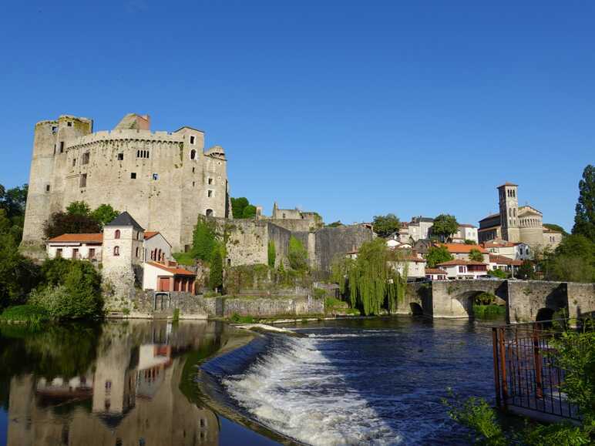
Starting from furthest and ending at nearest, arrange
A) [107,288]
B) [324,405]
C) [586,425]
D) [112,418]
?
[107,288] > [324,405] > [112,418] > [586,425]

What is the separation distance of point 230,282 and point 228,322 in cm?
1057

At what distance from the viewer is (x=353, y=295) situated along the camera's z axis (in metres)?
45.7

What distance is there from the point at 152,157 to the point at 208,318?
22738mm

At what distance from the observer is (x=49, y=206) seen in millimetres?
55438

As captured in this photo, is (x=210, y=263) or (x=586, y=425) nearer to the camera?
(x=586, y=425)

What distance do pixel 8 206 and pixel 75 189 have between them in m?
21.9

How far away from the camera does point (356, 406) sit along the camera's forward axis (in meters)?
14.0

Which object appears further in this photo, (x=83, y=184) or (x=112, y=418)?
(x=83, y=184)

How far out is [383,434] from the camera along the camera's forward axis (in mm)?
11562

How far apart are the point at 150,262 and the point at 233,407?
3057 cm

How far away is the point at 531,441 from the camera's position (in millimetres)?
5926

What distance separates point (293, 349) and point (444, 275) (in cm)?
4255

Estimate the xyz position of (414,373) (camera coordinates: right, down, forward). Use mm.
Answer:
(4871, 6269, 19281)

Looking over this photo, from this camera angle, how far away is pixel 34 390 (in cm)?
1393

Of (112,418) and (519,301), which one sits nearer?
(112,418)

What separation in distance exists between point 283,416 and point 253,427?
5.11 feet

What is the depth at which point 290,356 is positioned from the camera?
22.5 metres

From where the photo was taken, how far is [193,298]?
3906 cm

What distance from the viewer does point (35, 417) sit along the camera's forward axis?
11227mm

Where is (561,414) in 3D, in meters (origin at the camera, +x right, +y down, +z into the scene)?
(5.78, 4.19, 10.12)

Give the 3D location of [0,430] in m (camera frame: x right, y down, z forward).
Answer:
(-6.63, 4.63, 10.32)

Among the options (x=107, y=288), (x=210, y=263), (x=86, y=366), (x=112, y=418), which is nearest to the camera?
(x=112, y=418)
